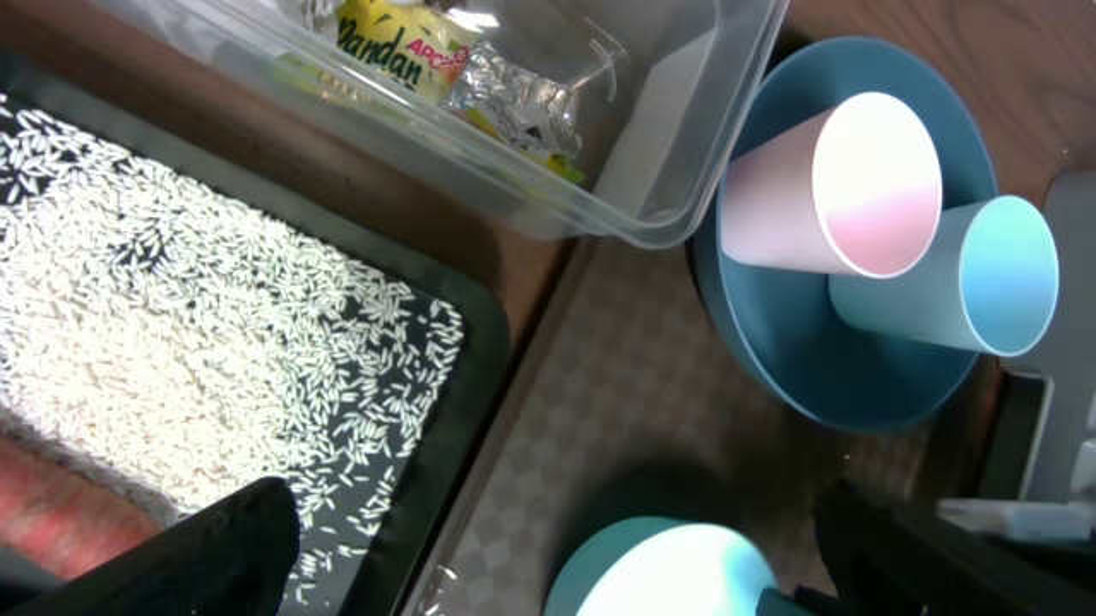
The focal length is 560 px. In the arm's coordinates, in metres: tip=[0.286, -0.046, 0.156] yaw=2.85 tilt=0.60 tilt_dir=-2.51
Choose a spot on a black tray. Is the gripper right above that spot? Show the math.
Black tray: pixel (435, 469)
Where the gripper would land: (408, 388)
Offset right in the picture ≈ 0.012 m
Offset up in the picture ≈ -0.036 m
Picture right, in the arm's axes = (cos(yaw), sin(yaw)) = (cos(2.85), sin(2.85)) = (-0.958, 0.287)
Picture up, in the arm's axes = (-sin(yaw), cos(yaw)) = (-0.287, -0.958)
Move = offset right × picture right + offset up × picture up = 0.012 × (-0.958, 0.287) + (-0.036) × (-0.287, -0.958) = (-0.001, 0.038) m
Target = tip + move = (0.286, -0.046) + (-0.001, 0.038) = (0.285, -0.008) m
Distance to move = √((-0.001)² + 0.038²) = 0.038 m
Lined up (within 0.02 m)? 0.038 ≥ 0.02, so no
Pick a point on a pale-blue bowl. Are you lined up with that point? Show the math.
Pale-blue bowl: pixel (865, 382)
Where the gripper would land: (408, 388)
Offset right in the picture ≈ 0.249 m
Offset up in the picture ≈ -0.002 m
Picture right, in the arm's axes = (cos(yaw), sin(yaw)) = (cos(2.85), sin(2.85)) = (-0.958, 0.287)
Picture up, in the arm's axes = (-sin(yaw), cos(yaw)) = (-0.287, -0.958)
Move = offset right × picture right + offset up × picture up = 0.249 × (-0.958, 0.287) + (-0.002) × (-0.287, -0.958) = (-0.238, 0.073) m
Target = tip + move = (0.286, -0.046) + (-0.238, 0.073) = (0.048, 0.027) m
Distance to move = √((-0.238)² + 0.073²) = 0.249 m
Lined up (within 0.02 m)? 0.249 ≥ 0.02, so no
